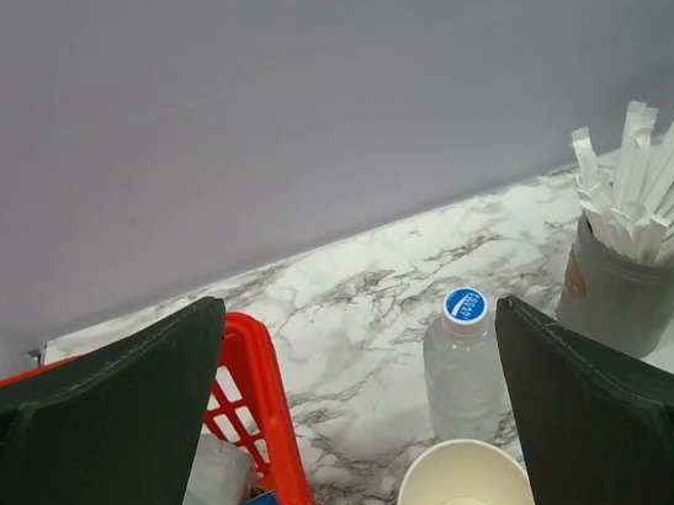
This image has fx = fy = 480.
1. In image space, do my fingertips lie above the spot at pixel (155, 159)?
No.
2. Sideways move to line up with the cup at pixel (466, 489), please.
7.5 centimetres to the right.
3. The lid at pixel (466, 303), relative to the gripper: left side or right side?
Right.
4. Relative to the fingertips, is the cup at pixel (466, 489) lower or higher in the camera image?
Lower.
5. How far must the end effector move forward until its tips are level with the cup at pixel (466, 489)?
1.4 centimetres.
